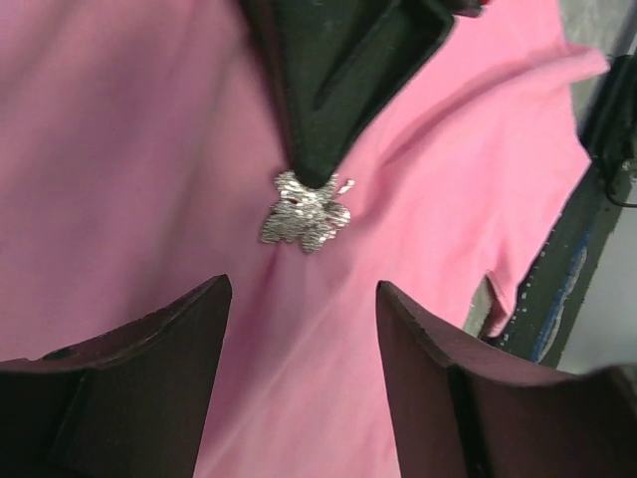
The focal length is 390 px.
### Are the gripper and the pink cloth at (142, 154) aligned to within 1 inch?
nope

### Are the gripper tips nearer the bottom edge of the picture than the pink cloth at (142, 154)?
Yep.

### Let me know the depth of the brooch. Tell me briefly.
6.8 inches, roughly.

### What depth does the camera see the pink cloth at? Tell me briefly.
Approximately 5.2 inches.

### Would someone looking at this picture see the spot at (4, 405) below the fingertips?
Yep.

